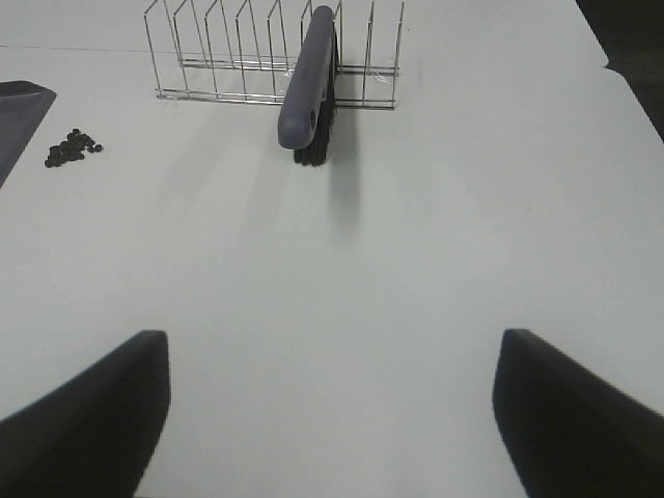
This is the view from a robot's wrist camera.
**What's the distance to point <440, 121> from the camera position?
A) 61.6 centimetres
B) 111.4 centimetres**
A

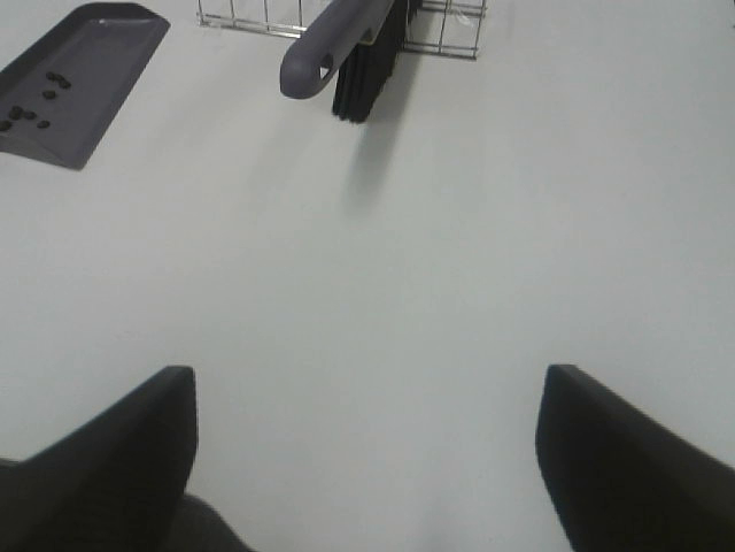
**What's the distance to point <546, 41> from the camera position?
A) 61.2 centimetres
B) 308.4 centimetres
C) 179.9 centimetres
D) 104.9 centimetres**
A

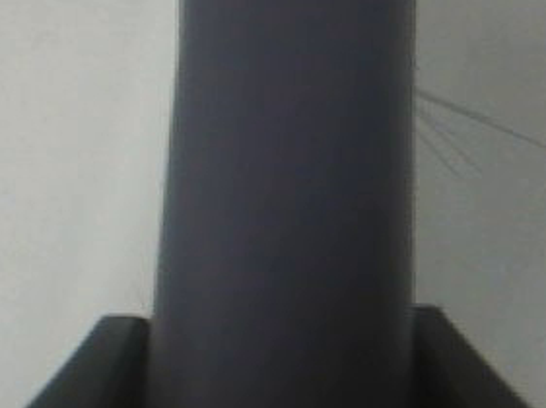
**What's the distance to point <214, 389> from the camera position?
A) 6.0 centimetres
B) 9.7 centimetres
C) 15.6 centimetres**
B

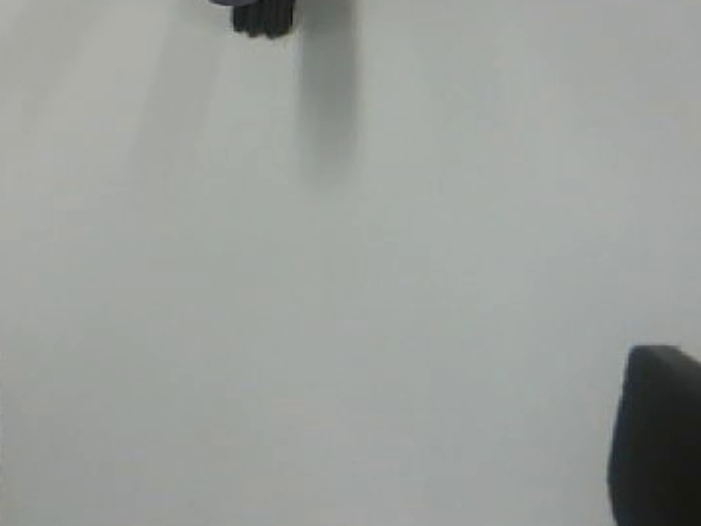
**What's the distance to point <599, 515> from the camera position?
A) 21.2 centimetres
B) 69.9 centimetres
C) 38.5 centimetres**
C

